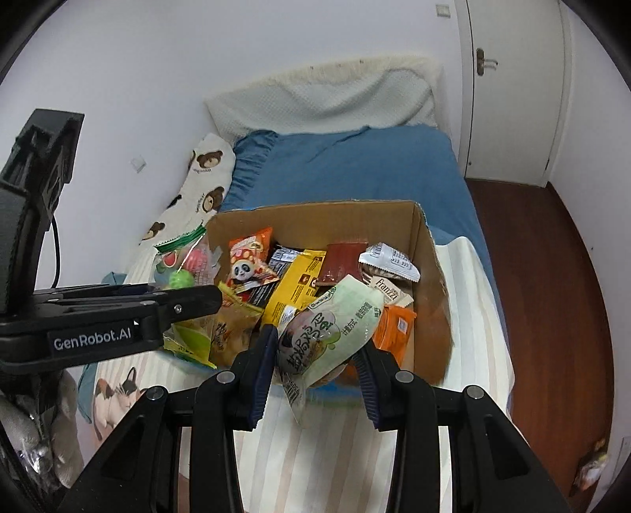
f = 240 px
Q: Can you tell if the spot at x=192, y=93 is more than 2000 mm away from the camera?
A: no
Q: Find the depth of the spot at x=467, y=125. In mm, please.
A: ~1173 mm
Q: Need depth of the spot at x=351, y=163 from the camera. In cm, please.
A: ~110.3 cm
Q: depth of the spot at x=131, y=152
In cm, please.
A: ~89.8 cm
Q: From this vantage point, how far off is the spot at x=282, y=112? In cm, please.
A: ~131.7 cm
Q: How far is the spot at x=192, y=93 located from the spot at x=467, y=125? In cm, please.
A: ~185.7 cm
